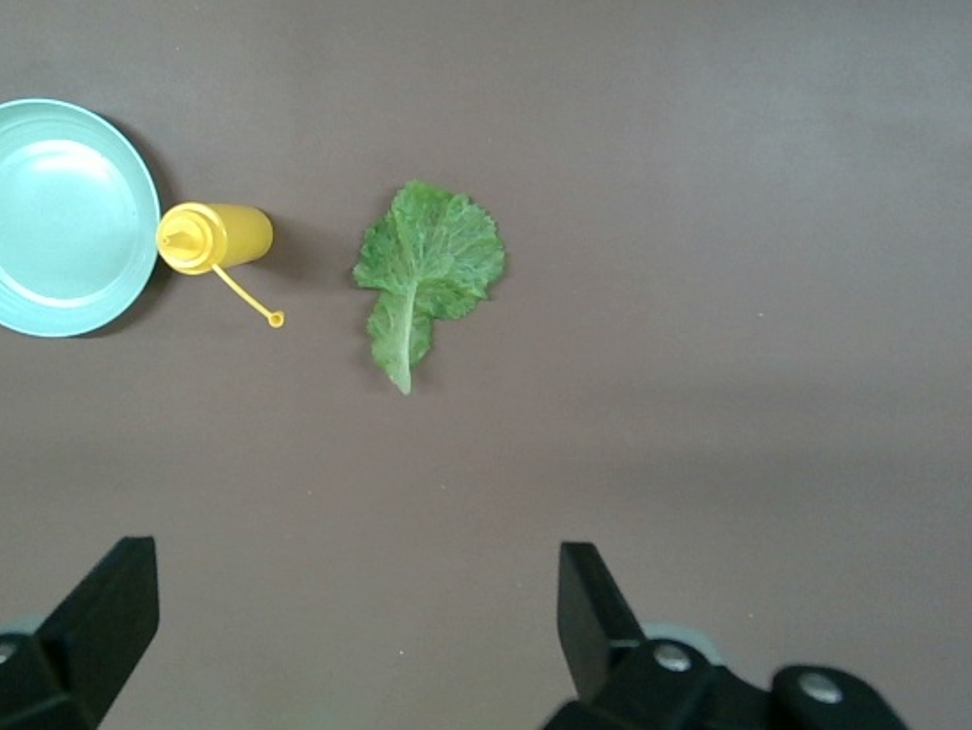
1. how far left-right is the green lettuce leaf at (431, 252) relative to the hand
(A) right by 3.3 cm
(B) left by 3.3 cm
A
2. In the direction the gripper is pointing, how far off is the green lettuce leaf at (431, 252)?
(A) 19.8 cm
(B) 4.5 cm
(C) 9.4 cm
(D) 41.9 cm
D
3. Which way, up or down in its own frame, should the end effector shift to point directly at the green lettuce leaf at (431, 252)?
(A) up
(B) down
A
